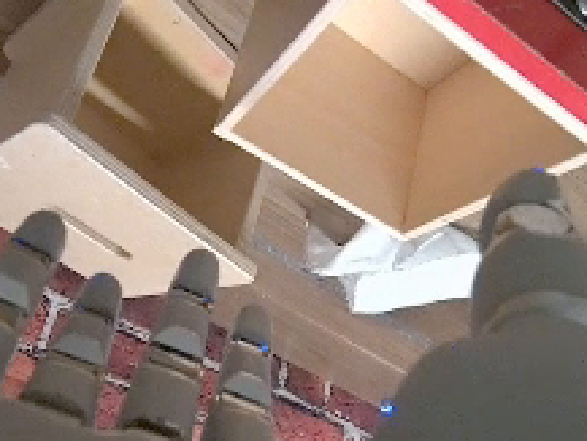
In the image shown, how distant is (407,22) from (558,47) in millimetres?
122

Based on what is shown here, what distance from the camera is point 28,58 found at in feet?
1.211

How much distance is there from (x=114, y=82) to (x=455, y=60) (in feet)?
0.699

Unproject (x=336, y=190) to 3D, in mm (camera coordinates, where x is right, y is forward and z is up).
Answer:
(20, 299, 12)

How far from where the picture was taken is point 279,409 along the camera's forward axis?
0.876 m

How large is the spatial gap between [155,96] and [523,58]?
260mm

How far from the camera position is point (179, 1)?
338mm

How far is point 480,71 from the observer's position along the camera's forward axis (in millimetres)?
321

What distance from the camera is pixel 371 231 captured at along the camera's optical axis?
43.8 centimetres

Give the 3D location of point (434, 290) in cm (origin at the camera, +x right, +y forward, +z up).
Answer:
(11.4, 50.9, -5.5)

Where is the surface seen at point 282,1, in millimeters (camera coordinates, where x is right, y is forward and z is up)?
(-6, 261, 83)

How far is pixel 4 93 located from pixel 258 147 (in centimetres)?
19.3

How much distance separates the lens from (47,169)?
29.9 cm

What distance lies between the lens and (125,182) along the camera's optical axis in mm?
293

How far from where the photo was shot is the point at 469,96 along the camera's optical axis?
0.319 metres

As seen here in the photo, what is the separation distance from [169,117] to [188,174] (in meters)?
0.039

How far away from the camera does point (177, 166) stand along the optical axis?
17.65 inches

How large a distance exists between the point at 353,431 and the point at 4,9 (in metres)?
0.779
